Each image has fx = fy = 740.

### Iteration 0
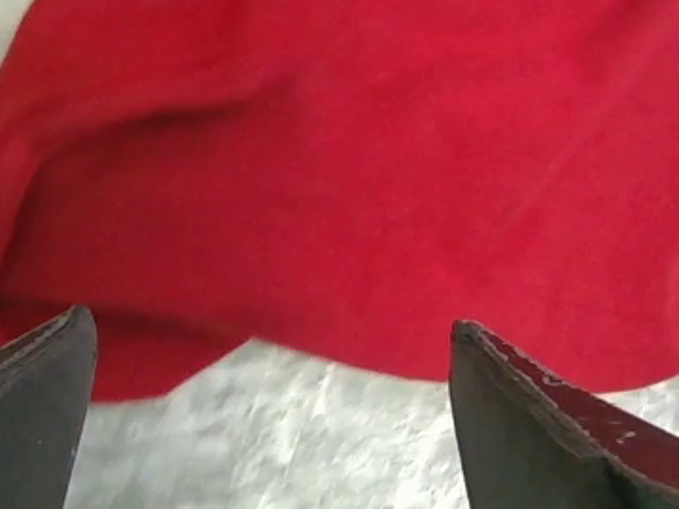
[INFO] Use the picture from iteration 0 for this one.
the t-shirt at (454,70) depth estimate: 296 mm

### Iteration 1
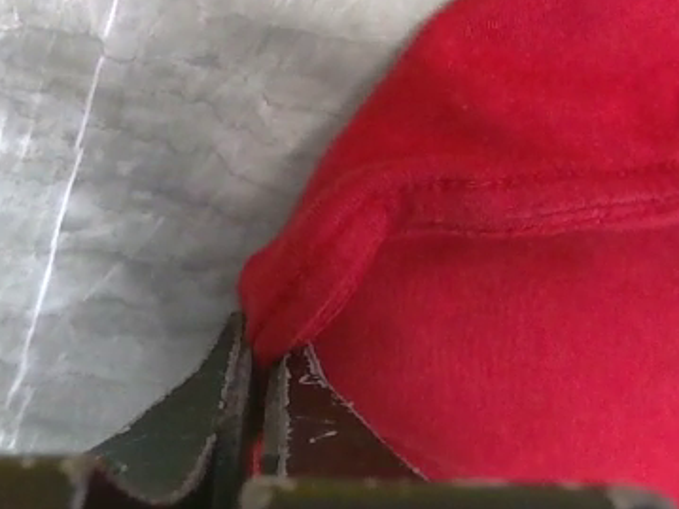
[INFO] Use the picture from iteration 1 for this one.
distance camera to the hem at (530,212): 146 mm
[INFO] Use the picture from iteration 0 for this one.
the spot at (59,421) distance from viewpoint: 127 mm
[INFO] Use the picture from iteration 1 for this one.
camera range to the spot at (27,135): 125 mm
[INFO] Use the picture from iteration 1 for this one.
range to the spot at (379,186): 136 mm
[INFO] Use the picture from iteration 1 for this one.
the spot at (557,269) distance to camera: 167 mm
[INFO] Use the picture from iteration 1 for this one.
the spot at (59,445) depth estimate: 151 mm
